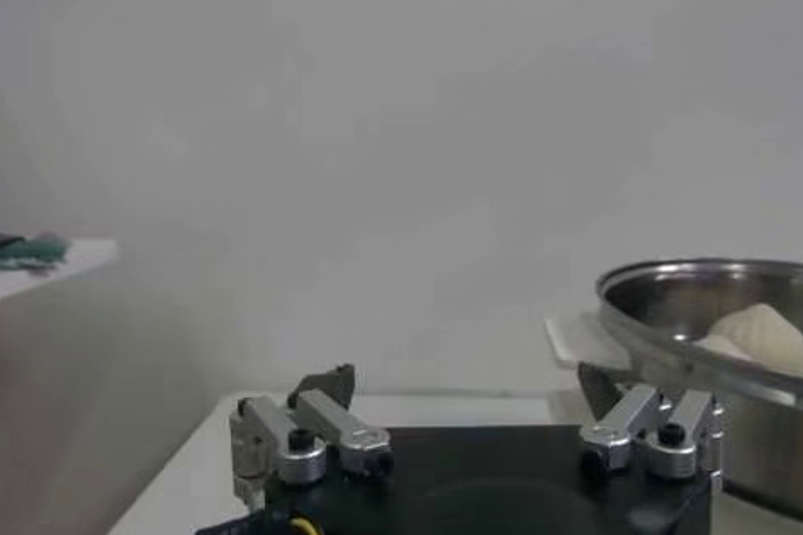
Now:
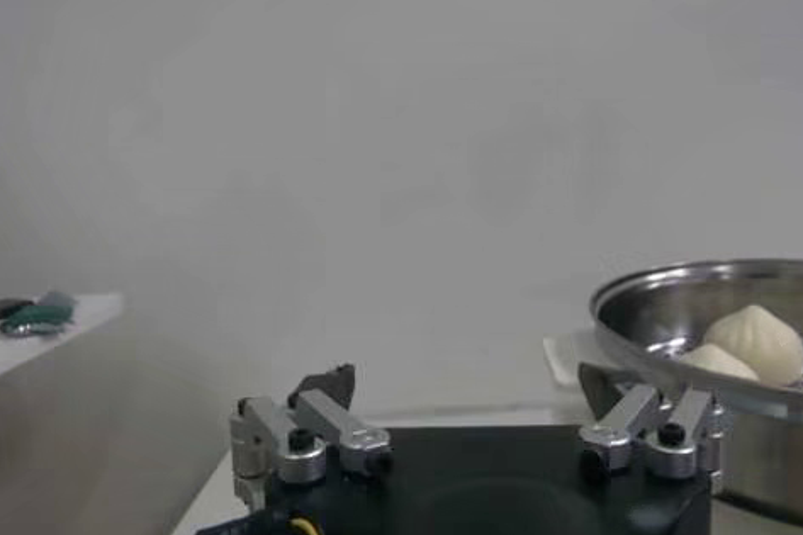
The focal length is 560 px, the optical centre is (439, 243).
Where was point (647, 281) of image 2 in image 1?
[656, 271]
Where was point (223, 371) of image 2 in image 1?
[213, 331]
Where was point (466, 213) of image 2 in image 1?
[473, 192]
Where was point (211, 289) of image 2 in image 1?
[208, 247]
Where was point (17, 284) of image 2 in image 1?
[10, 223]
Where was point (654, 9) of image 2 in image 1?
[684, 1]
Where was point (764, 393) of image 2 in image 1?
[772, 378]
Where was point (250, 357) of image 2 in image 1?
[241, 319]
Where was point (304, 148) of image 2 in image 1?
[315, 111]
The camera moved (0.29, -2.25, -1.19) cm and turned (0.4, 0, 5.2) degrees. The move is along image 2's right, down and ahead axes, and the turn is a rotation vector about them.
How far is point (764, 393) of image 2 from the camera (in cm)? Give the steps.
In image 1: (772, 378)
Lens distortion: small
With the camera's turn undone = (772, 378) rotated by (-0.4, 0, -5.2) degrees = (784, 351)
Parallax in y = 351 − 393 = -42 px
Pixels from centre = 351 − 243 = 108 px
Depth = (focal length × move down − pixels from centre × move ahead) ÷ parallax = (560 × (-2.25) − 108 × (-1.19)) ÷ (-42) = (-1260 − (-128.52)) ÷ (-42) = -1131.48 ÷ (-42) = 26.9 cm
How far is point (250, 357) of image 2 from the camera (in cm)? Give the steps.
In image 1: (241, 319)
Lens distortion: small
With the camera's turn undone = (241, 319) rotated by (-0.4, 0, -5.2) degrees = (249, 341)
Parallax in y = 341 − 357 = -16 px
Pixels from centre = 341 − 243 = 98 px
Depth = (focal length × move down − pixels from centre × move ahead) ÷ parallax = (560 × (-2.25) − 98 × (-1.19)) ÷ (-16) = (-1260 − (-116.62)) ÷ (-16) = -1143.38 ÷ (-16) = 71.5 cm
